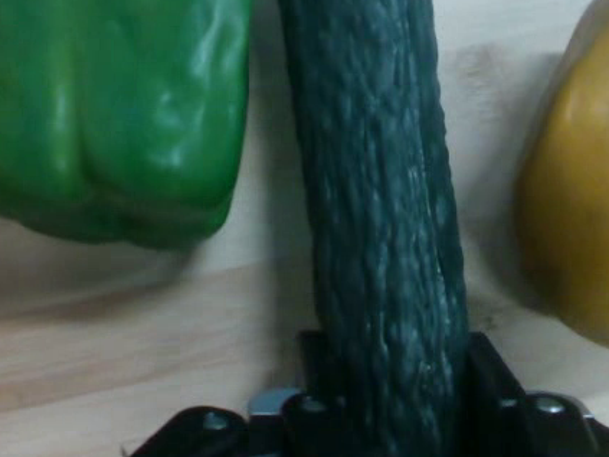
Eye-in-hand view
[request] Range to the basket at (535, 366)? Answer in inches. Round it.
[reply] not in view
[request] Does this frame include the green bell pepper? (Y/N)
[reply] Y
